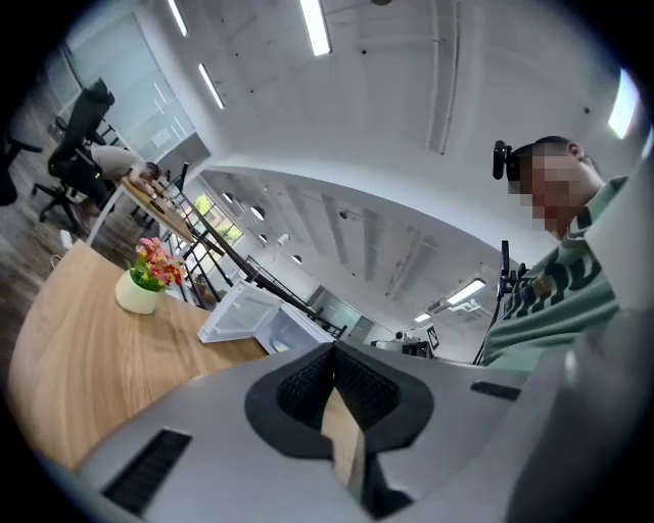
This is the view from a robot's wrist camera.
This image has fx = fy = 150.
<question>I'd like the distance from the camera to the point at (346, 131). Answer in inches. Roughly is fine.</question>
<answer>86 in.</answer>
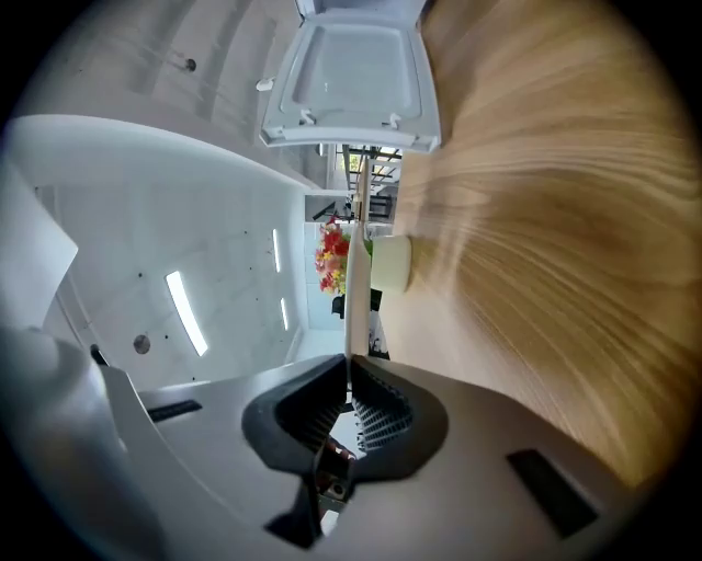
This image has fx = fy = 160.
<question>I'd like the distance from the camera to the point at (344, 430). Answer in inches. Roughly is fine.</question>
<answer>132 in.</answer>
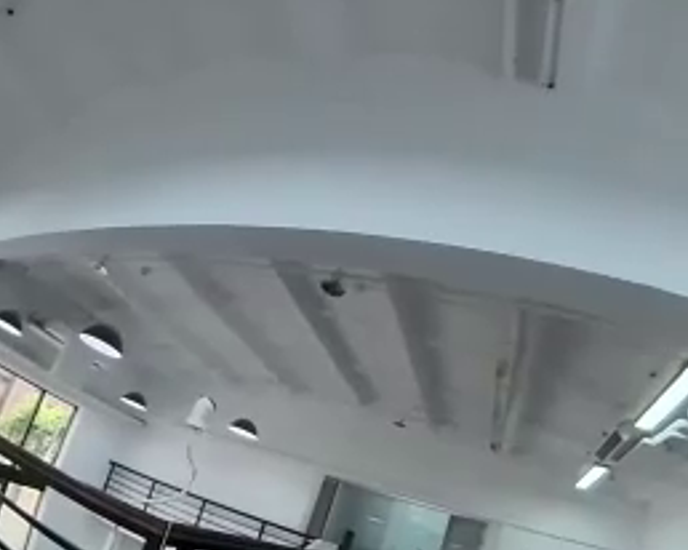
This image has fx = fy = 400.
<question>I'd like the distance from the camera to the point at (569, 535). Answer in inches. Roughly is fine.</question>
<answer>165 in.</answer>
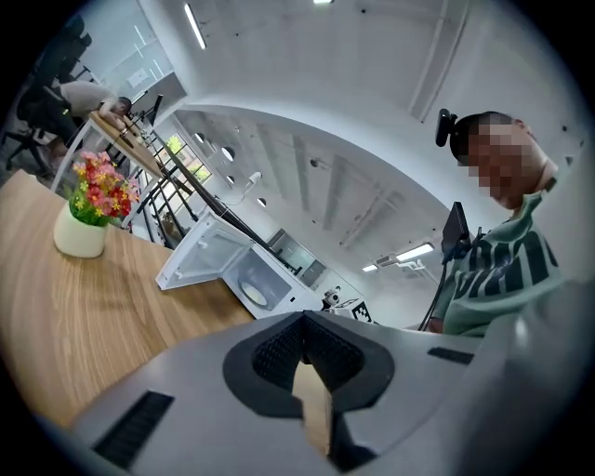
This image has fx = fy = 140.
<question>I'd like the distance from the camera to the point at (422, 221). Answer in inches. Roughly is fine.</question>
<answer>93 in.</answer>
